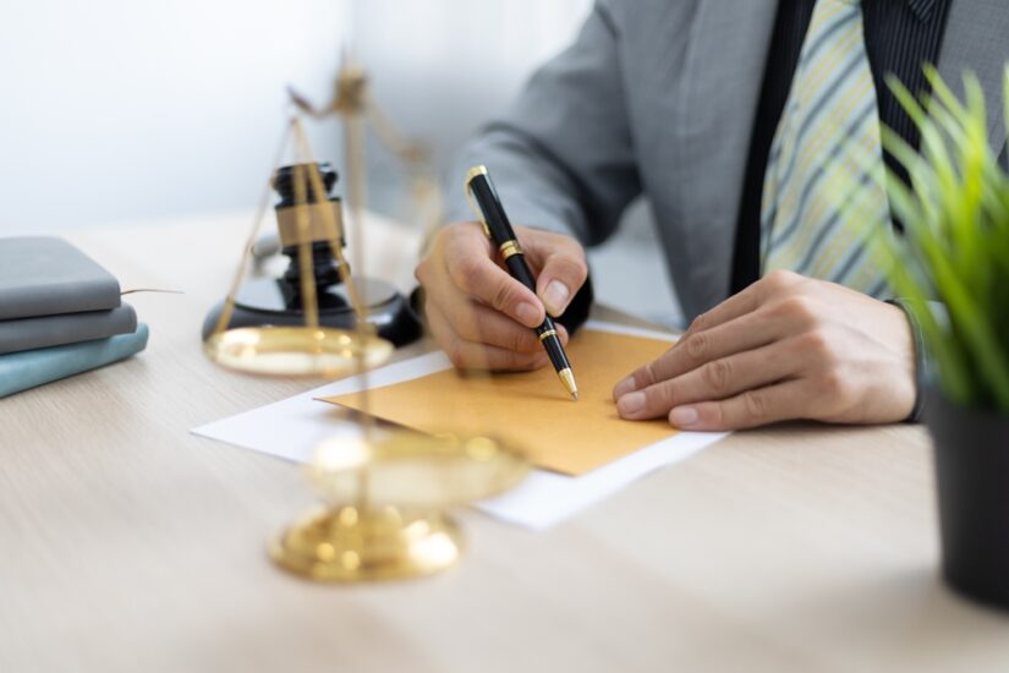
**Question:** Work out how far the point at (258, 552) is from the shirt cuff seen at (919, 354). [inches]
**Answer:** 14.1 in

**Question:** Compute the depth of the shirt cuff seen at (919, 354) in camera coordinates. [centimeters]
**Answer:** 80.0 cm

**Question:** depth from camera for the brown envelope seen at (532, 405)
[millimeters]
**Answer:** 820 mm

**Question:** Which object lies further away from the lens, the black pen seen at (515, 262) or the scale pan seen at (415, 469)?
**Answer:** The black pen

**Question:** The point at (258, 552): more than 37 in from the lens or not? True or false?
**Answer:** False

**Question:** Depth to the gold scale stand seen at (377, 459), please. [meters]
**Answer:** 0.644 m

